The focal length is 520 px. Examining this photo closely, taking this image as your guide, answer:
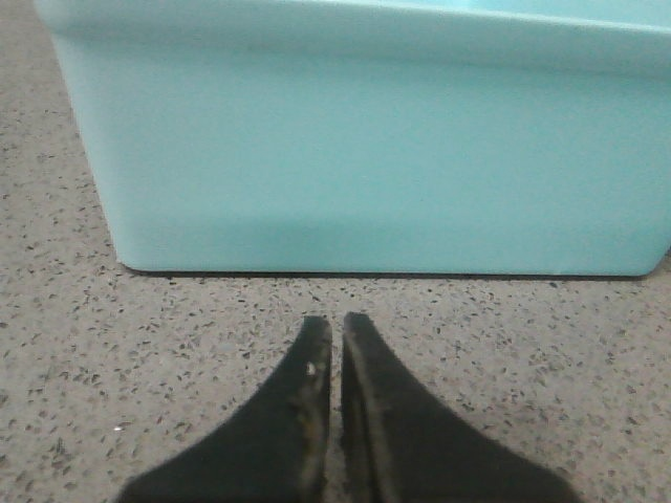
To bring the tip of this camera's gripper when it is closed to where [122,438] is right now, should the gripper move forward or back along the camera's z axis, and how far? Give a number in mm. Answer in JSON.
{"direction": "forward", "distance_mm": 22}

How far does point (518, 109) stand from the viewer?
16.1cm

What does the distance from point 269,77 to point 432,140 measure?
0.06m

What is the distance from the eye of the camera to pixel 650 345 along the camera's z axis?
0.20m

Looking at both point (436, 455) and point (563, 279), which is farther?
point (563, 279)

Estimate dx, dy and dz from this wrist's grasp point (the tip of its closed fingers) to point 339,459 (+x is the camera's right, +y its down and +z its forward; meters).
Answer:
(0.001, 0.029, 0.025)

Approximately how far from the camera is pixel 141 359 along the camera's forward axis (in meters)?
0.16

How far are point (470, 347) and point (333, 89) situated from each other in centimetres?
10.0

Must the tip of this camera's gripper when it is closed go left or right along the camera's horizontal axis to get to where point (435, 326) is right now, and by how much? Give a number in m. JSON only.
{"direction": "right", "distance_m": 0.036}

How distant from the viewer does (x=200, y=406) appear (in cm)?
14.9

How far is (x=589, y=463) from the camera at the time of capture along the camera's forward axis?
0.15 meters

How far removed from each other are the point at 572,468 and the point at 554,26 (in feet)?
0.41

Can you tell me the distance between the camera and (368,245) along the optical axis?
0.627 ft

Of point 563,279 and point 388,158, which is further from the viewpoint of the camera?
point 563,279

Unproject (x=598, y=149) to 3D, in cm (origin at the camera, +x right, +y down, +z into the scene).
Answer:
(8.8, -2.7, 17.5)

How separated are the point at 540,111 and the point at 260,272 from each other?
4.46 inches

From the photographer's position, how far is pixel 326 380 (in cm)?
8.6

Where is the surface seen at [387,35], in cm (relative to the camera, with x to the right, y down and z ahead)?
(1.4, -5.3, 14.1)

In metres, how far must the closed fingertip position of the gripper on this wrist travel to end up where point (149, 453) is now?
0.06

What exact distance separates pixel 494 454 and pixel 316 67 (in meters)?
0.11

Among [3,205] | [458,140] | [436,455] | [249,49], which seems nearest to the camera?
[436,455]

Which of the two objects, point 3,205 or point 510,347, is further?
point 3,205

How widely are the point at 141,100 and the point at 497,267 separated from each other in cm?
14.5

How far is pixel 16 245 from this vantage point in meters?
0.19

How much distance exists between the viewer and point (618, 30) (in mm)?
149

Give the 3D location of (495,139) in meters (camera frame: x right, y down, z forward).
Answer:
(0.051, -0.029, 0.167)

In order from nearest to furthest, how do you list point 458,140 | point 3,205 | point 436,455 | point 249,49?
point 436,455 < point 249,49 < point 458,140 < point 3,205
